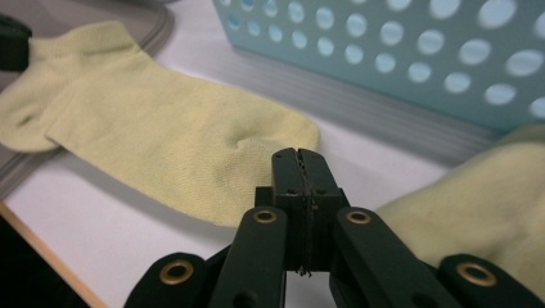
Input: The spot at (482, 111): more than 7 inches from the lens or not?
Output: No.
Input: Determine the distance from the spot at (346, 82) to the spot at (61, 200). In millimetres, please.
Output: 162 millimetres.
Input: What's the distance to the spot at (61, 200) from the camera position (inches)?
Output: 5.6 inches.
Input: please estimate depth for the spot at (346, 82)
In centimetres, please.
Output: 15.1 centimetres.
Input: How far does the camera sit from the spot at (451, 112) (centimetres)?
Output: 12.6 centimetres.
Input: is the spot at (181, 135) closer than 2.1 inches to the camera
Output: No.
